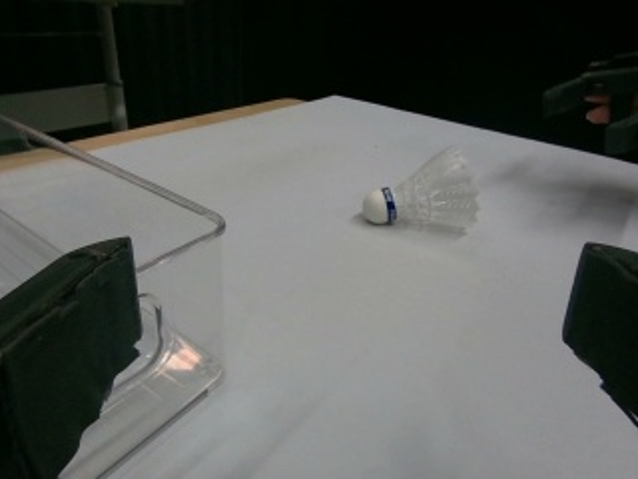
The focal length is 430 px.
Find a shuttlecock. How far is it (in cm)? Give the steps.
Location: (429, 200)
Endpoints: (381, 188), (475, 188)
Apparent size = 475 − 381 = 94 px
Physical size ≈ 6.8 cm
Distance = focal length × physical size ÷ apparent size = 430 × 6.8 ÷ 94 = 31.1 cm
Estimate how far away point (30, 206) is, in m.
0.269
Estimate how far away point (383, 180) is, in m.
0.422
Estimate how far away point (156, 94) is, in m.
1.430
